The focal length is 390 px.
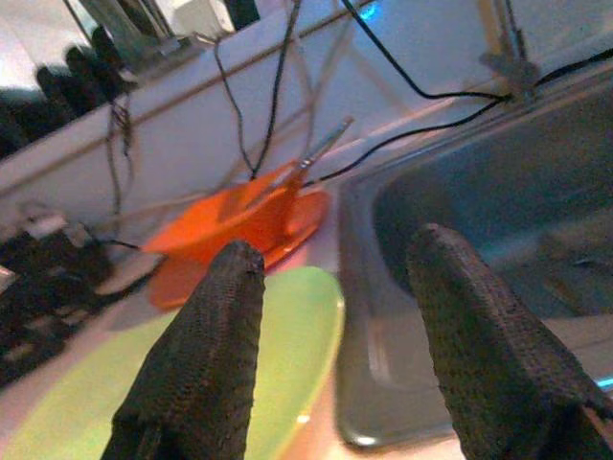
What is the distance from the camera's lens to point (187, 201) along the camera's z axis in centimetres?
62.2

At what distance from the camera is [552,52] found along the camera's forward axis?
0.536 metres

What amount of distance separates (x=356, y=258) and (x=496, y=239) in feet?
0.951

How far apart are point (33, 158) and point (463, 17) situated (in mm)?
679

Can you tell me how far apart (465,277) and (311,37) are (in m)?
0.534

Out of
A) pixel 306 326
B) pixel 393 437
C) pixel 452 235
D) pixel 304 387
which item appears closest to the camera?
pixel 452 235

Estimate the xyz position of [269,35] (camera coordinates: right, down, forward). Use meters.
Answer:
(-0.053, -0.265, 0.521)

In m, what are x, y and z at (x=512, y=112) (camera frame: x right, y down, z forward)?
(0.265, -0.155, 0.499)

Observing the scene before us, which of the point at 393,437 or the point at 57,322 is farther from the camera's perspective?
the point at 57,322

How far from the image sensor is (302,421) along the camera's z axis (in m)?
0.178

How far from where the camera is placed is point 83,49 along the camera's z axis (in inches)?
21.61

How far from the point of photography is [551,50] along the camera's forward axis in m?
0.535

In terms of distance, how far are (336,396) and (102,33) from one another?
56.7cm

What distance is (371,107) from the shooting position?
1.869 ft

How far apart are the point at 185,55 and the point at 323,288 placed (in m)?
0.421

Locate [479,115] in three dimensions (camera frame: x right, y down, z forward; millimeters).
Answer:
(242, -165, 546)

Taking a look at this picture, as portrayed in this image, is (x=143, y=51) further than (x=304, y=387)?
Yes

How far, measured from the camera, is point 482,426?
0.065m

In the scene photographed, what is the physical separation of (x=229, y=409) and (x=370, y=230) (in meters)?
0.324

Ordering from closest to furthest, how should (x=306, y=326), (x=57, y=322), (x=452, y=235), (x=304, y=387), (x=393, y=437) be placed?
(x=452, y=235) < (x=393, y=437) < (x=304, y=387) < (x=306, y=326) < (x=57, y=322)

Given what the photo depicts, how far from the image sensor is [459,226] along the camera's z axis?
1.700 feet

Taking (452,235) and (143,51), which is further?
(143,51)

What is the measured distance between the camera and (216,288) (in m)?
0.077
